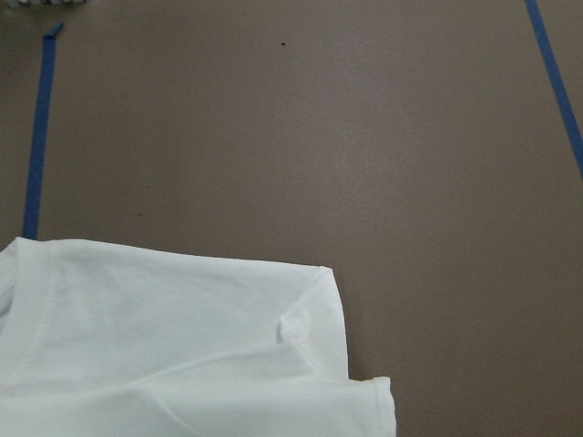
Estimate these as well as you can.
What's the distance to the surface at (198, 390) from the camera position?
0.25 m
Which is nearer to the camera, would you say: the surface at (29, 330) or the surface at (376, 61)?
the surface at (29, 330)
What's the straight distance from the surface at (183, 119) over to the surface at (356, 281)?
0.17 m
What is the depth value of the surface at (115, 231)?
0.29 m
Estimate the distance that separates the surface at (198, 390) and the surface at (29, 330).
0.11 m
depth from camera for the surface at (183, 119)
0.32 m
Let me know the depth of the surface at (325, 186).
0.30 m
